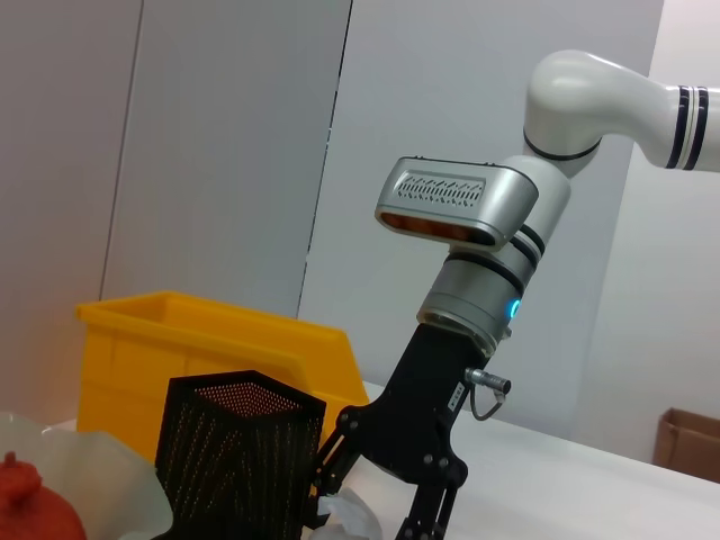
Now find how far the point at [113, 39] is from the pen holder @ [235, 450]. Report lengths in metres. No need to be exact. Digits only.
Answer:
0.37
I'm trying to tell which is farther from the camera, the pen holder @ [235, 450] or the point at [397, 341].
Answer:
point at [397, 341]
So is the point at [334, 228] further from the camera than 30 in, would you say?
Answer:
Yes.
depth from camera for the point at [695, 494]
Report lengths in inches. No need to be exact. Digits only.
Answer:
29
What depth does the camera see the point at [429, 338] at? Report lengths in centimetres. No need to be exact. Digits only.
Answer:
45
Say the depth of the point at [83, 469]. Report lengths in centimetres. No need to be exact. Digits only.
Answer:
44
